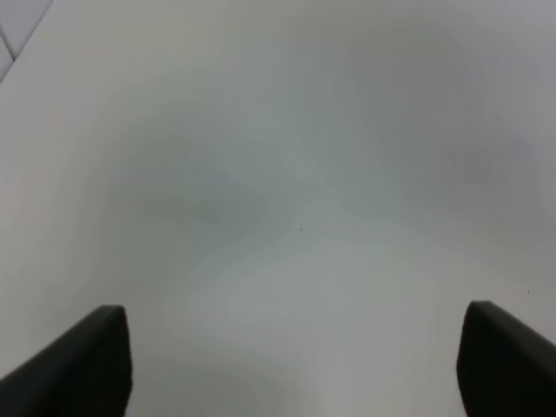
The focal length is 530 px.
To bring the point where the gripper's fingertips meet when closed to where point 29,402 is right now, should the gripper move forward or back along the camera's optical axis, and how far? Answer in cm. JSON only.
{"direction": "back", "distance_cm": 4.2}

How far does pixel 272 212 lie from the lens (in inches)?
15.01

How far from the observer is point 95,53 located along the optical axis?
0.464 meters

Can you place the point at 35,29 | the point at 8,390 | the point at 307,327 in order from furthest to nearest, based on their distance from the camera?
the point at 35,29 > the point at 307,327 > the point at 8,390

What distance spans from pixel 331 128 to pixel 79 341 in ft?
1.149

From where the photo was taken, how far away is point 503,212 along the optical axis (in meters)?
0.393

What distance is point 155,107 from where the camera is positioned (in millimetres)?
431

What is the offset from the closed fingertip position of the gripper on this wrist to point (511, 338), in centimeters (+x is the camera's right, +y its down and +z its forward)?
(4.0, -0.6, -2.2)

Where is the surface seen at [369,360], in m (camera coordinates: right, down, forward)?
(0.053, 0.092, 0.327)

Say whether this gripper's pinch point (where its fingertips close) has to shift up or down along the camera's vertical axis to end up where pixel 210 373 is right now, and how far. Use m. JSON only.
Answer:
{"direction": "down", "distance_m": 0.067}

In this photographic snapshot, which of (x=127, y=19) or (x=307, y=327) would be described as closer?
(x=307, y=327)

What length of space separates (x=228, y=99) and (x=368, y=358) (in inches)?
9.36

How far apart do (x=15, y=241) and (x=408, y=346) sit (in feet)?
0.878

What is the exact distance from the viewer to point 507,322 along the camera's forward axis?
11.0 centimetres

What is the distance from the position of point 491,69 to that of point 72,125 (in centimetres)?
36.4

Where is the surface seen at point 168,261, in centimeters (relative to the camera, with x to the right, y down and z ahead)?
(-7.7, 3.4, 35.6)

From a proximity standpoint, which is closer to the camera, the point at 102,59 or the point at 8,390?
the point at 8,390

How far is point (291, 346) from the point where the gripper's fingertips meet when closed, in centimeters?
21.3

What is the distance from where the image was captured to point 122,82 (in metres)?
0.445

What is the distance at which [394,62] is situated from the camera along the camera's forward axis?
18.87 inches

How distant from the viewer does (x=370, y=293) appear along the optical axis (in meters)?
0.351

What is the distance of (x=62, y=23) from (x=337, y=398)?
1.327 ft

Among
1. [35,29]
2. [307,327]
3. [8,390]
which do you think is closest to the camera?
[8,390]

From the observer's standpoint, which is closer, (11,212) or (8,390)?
(8,390)

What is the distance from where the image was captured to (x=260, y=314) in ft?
1.112

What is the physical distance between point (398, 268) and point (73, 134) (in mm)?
265

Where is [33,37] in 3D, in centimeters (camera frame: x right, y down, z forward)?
(-22.1, -15.4, 47.2)
